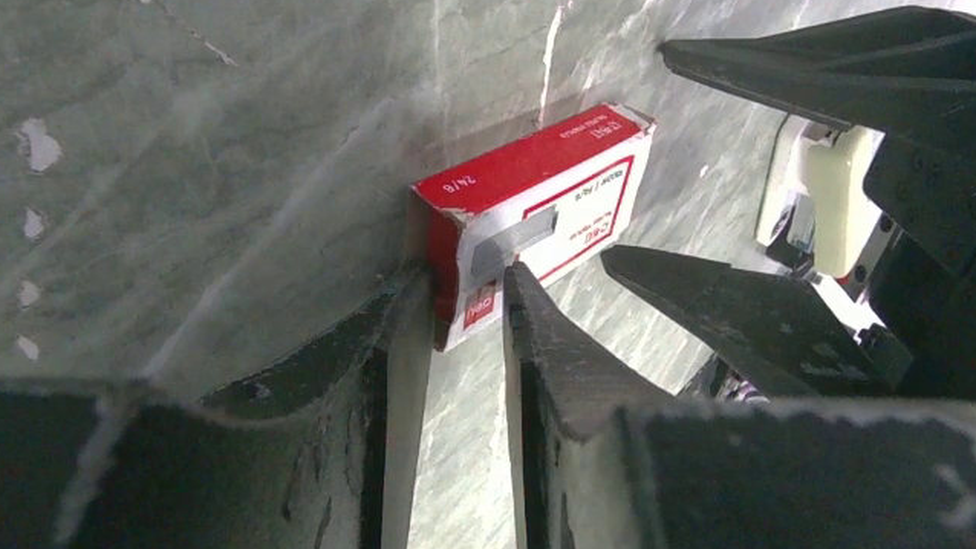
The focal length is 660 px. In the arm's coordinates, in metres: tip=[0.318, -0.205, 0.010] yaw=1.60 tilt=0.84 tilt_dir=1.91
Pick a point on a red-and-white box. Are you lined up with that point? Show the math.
Red-and-white box: at (533, 205)
Going straight down, the gripper lands at: (465, 268)
Error right in the image ~ 0.014 m
Error up in the image ~ 0.013 m
Image right, in the arm's axes = (cos(yaw), sin(yaw)) = (cos(1.60), sin(1.60)) = (-0.029, 1.000)
Image up, in the arm's axes = (-sin(yaw), cos(yaw)) = (-1.000, -0.029)
Move = error right * image right + error up * image up = 0.014 * (-0.029, 1.000) + 0.013 * (-1.000, -0.029) = (-0.013, 0.014) m
New position = tip + move = (0.318, -0.205) + (-0.013, 0.014) = (0.305, -0.191) m
Distance to move = sqrt((-0.013)**2 + 0.014**2) = 0.019 m
Lined up (within 0.02 m)? 0.019 < 0.02, so yes
